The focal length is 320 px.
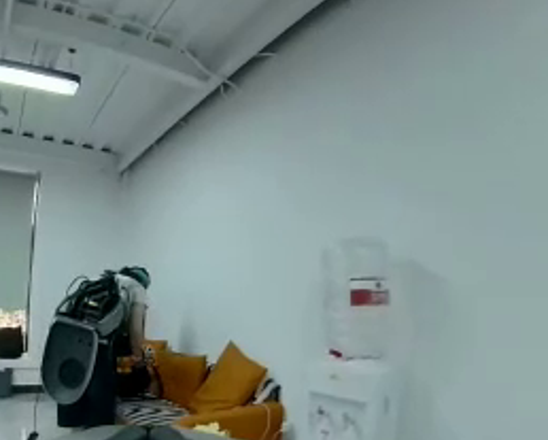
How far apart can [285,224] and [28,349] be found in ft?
9.87

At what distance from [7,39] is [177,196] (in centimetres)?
181.8

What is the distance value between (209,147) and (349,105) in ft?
4.03

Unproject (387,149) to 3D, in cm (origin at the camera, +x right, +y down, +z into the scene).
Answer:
(52.5, -32.0, 156.8)

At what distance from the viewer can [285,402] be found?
65.49 inches

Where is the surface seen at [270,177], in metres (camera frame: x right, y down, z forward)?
(-0.016, -0.260, 2.065)

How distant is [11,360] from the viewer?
238.4 centimetres

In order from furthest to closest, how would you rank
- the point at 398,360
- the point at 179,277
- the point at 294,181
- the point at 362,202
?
the point at 179,277 → the point at 294,181 → the point at 362,202 → the point at 398,360

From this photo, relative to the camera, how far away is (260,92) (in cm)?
224.2

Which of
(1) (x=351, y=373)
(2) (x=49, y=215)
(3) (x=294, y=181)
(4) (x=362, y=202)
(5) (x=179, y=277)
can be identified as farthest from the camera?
(2) (x=49, y=215)

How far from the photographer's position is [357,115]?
1701 mm

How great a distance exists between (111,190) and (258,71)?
2.43 m

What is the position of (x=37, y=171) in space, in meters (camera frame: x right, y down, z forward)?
(-2.677, -0.677, 3.098)

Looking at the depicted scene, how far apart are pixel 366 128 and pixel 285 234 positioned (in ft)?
2.29

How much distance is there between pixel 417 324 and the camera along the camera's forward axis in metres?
1.34

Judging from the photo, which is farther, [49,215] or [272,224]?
[49,215]

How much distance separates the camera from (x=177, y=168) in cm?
288.2

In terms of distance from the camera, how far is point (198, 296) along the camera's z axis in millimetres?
2376

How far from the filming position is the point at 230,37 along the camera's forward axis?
7.368 ft

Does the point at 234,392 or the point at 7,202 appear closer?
the point at 234,392

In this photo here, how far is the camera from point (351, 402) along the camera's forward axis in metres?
1.11

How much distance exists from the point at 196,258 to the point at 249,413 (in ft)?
4.31

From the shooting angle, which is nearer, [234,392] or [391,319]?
[391,319]
